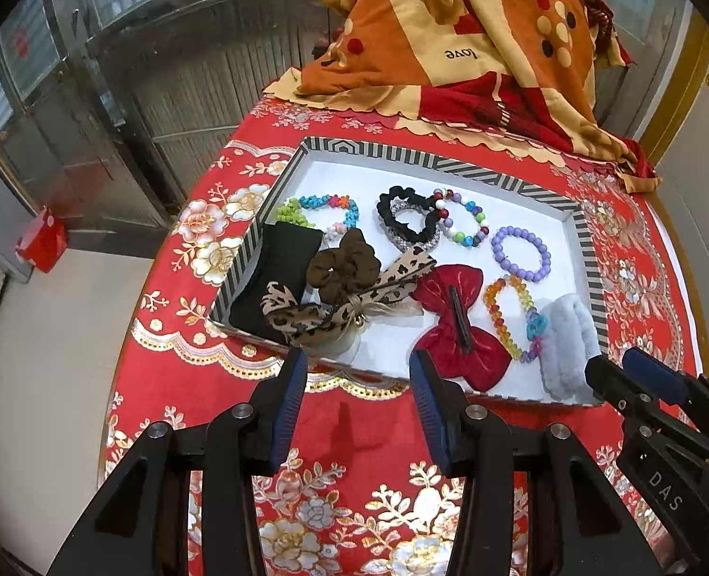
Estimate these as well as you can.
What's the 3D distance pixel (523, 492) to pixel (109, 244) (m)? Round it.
The distance is about 2.01 meters.
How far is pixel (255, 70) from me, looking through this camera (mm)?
577 millimeters, roughly.
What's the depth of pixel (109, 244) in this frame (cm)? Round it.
Pixel (109, 244) sits about 129 centimeters away.
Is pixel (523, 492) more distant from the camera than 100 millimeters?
Yes
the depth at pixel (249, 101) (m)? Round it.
The depth is 0.67 meters.
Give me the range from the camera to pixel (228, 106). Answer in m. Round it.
I'd estimate 0.68 meters.
